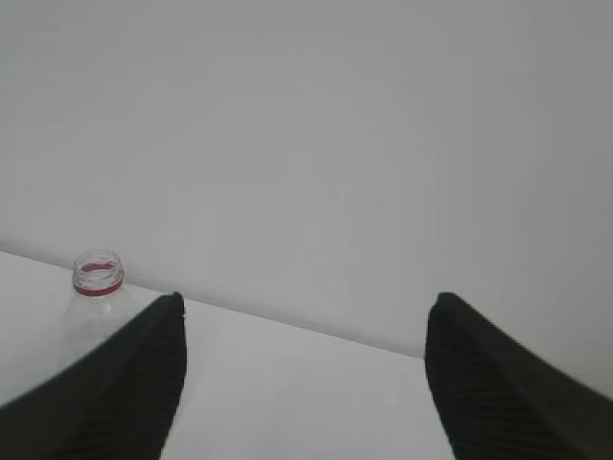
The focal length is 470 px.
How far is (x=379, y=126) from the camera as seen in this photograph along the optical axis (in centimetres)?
48.5

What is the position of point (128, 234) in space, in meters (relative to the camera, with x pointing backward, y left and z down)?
(-0.616, 0.235, 0.028)

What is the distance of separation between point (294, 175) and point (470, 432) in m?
0.45

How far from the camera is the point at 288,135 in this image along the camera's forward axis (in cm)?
50.8

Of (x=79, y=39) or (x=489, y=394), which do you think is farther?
(x=79, y=39)

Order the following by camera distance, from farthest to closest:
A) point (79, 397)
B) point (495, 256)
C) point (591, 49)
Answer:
point (495, 256), point (591, 49), point (79, 397)

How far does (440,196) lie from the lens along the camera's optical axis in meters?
0.51

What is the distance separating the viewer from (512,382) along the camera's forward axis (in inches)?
3.05

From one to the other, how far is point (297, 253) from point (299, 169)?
0.11 metres

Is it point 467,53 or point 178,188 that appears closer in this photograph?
point 467,53

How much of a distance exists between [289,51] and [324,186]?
149mm

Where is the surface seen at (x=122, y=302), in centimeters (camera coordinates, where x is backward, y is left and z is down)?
(-32.6, 12.9, 6.2)

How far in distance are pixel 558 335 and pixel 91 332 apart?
508 mm

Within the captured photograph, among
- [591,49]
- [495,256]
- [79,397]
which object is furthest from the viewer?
[495,256]

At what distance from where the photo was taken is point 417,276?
0.56 metres

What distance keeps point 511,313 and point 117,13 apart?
0.55 m

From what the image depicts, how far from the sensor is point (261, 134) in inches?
20.23

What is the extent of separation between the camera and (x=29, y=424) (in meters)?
0.07

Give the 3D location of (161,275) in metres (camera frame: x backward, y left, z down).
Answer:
(-0.637, 0.199, 0.084)

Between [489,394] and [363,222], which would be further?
[363,222]

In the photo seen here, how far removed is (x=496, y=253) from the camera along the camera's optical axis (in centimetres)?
52.7

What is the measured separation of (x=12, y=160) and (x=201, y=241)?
25.7 centimetres

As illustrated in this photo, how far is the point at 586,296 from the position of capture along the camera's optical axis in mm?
531
